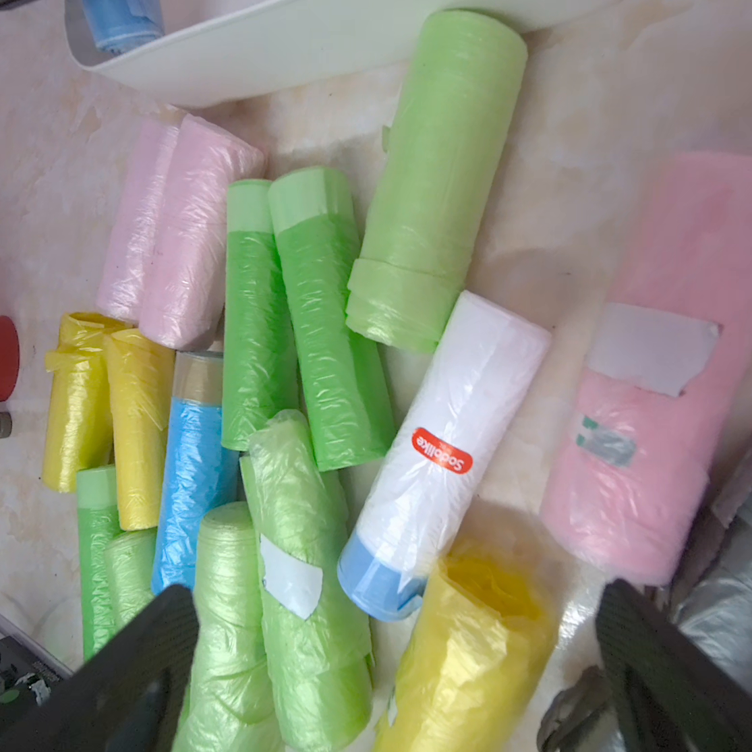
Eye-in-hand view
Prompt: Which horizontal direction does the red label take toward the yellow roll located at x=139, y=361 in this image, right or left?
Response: left

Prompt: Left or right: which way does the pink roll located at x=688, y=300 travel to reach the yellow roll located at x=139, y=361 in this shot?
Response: left

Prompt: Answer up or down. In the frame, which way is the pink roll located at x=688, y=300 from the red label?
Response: up

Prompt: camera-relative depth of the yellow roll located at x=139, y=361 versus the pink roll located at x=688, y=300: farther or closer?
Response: farther

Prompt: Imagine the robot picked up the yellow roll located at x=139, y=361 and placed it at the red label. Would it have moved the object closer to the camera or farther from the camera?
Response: closer

